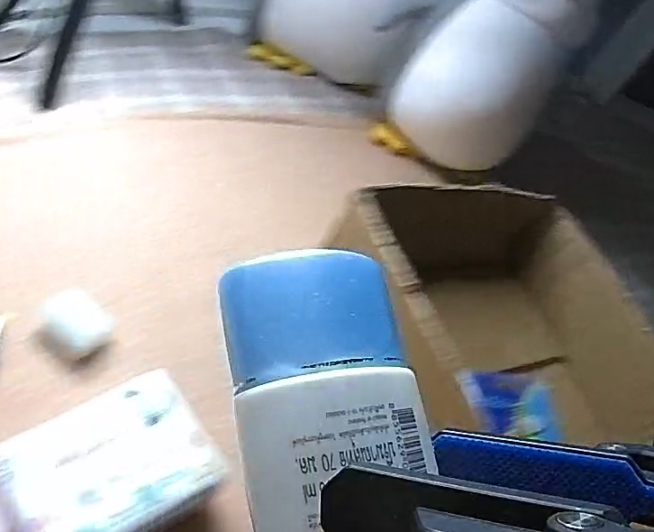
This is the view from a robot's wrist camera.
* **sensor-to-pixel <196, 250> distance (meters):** 0.29
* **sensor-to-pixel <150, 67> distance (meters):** 0.40
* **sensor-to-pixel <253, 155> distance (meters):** 0.36
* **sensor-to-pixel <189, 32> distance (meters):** 0.47
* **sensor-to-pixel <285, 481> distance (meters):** 0.10
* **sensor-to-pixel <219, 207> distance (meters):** 0.32
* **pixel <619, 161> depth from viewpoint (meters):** 0.72
